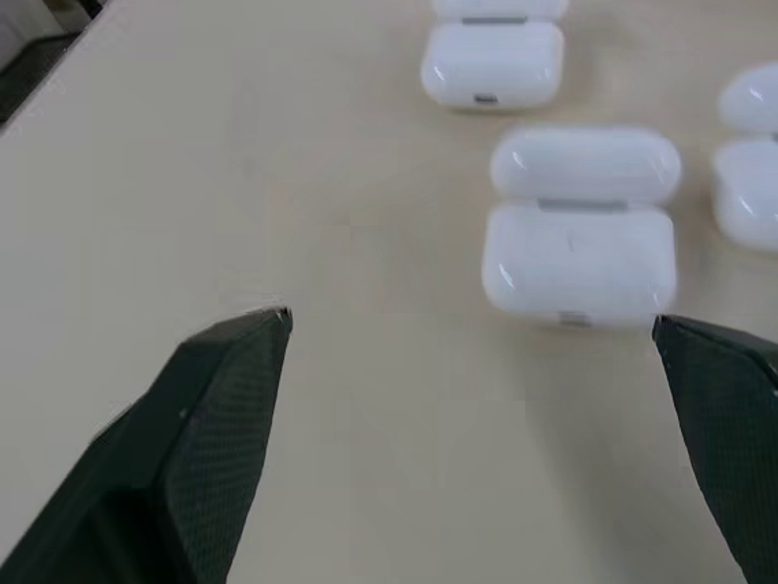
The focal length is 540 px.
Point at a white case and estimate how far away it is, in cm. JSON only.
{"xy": [479, 66], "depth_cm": 18.1}
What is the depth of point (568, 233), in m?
0.138
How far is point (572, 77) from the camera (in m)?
0.202
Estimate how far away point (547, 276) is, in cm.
13.3
